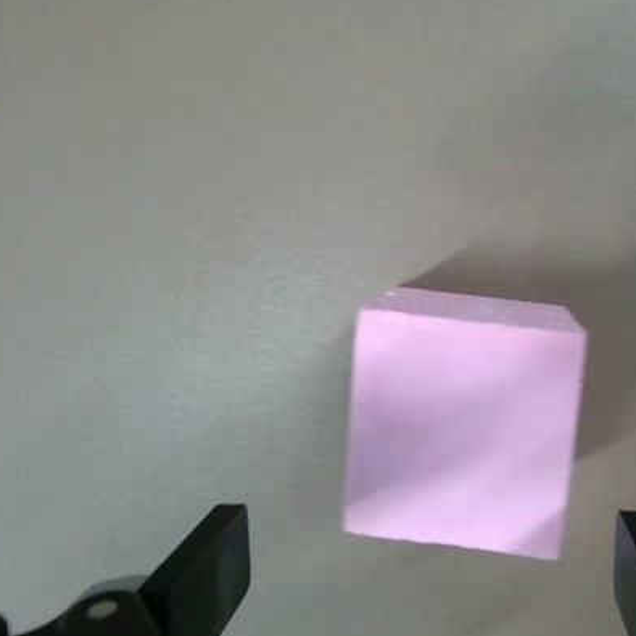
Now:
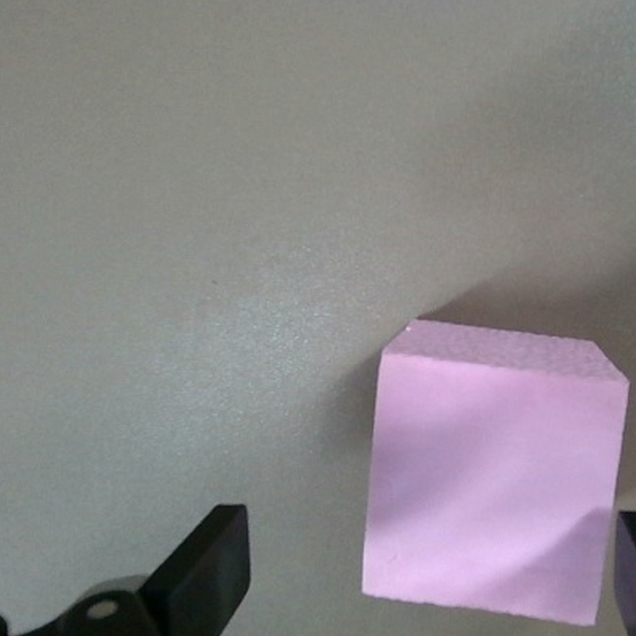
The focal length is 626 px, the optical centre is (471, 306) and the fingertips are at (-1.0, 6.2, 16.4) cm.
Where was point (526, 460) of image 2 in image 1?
[492, 407]
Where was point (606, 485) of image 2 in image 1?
[565, 430]
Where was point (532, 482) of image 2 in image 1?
[498, 427]
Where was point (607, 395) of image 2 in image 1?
[567, 346]
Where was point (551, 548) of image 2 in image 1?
[516, 489]
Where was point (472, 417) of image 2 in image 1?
[443, 367]
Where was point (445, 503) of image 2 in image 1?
[419, 447]
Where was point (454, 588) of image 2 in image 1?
[429, 526]
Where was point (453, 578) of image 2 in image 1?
[427, 517]
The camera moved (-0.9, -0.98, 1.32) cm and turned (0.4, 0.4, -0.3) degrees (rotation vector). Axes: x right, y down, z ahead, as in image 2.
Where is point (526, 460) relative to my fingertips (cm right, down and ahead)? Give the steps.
Same point in image 1: (492, 407)
Lens distortion: small
Corrected for the turn = (492, 407) rotated by (-0.4, -0.4, 0.3) degrees = (487, 412)
Disparity in y = 412 - 460 = -48 px
Pixels from centre = 412 - 306 = 106 px
Depth = (focal length · move down - pixels from centre · move ahead) / disparity = (626 · (-0.98) - 106 · 1.32) / (-48) = (-613.48 - 139.92) / (-48) = -753.4 / (-48) = 15.7 cm
Right of the camera = (x - centre x) · depth / focal length = (526 - 471) · 15.7 / 626 = 1.4 cm
Down from the camera = (y - centre y) · depth / focal length = (460 - 306) · 15.7 / 626 = 3.9 cm
From the fingertips = (right, down, depth) - fingertips = (1.4, 3.9, 15.7) - (-1.0, 6.2, 16.4) = (2.4, -2.3, -0.7) cm
If I closed now, would that point be between the fingertips? no
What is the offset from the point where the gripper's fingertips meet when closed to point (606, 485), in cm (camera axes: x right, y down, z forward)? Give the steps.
Same point in image 1: (565, 430)
Lens distortion: small
Corrected for the turn = (565, 430) rotated by (-0.4, -0.4, 0.3) degrees = (560, 435)
Disparity in y = 435 - 485 = -50 px
Pixels from centre = 435 - 306 = 129 px
Depth = (focal length · move down - pixels from centre · move ahead) / disparity = (626 · (-0.98) - 129 · 1.32) / (-50) = (-613.48 - 170.28) / (-50) = -783.76 / (-50) = 15.7 cm
Right of the camera = (x - centre x) · depth / focal length = (606 - 471) · 15.7 / 626 = 3.4 cm
Down from the camera = (y - centre y) · depth / focal length = (485 - 306) · 15.7 / 626 = 4.5 cm
From the fingertips = (right, down, depth) - fingertips = (3.4, 4.5, 15.7) - (-1.0, 6.2, 16.4) = (4.4, -1.7, -0.7) cm
If I closed now, would that point be between the fingertips? maybe
